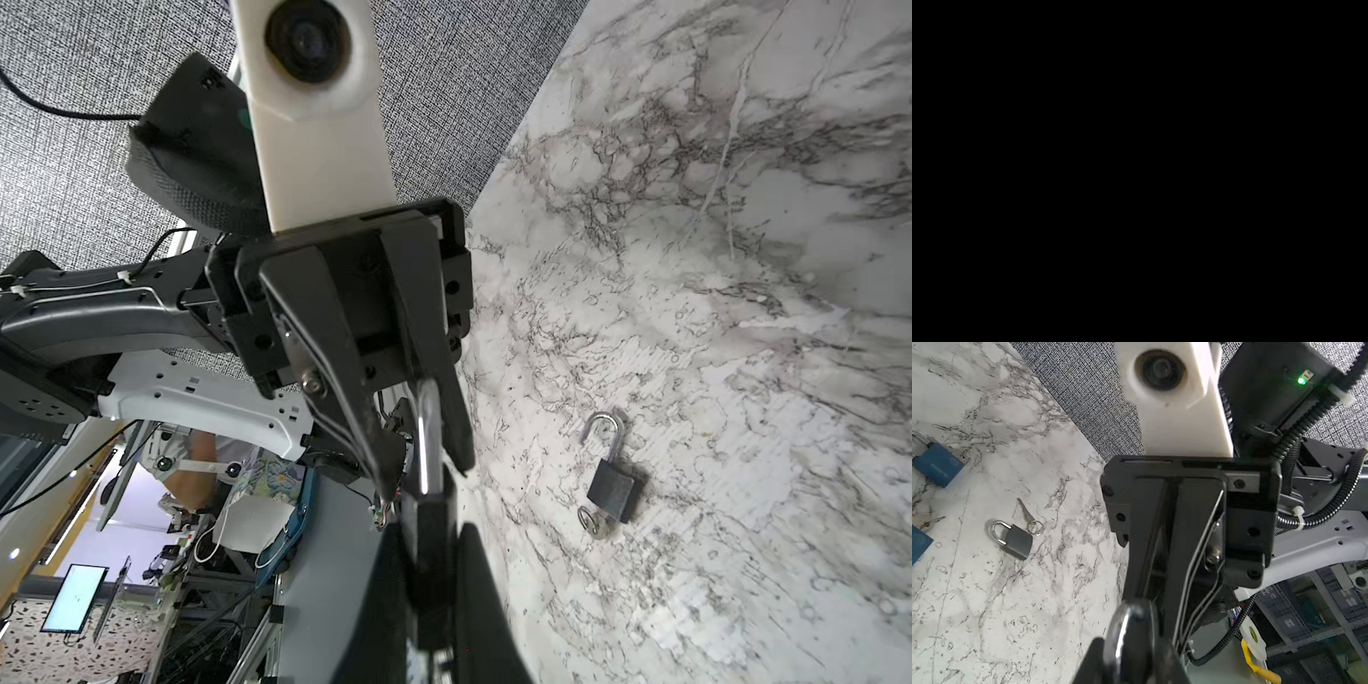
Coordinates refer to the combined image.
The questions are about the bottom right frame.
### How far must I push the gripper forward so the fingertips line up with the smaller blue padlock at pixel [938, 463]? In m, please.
About 0.214 meters

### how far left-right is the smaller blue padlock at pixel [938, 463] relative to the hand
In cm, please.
Left: 19.2 centimeters

